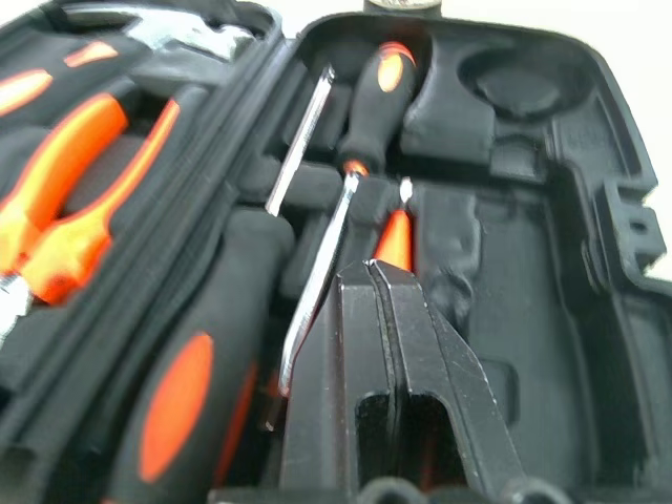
* **pixel <474, 371> distance from lens:** 62 millimeters.
* **which farther pixel <288, 260> or pixel <250, 34>:** Pixel <250, 34>.
* **estimated 3D distance, pixel <288, 260> to pixel <485, 260>:** 66 millimeters.
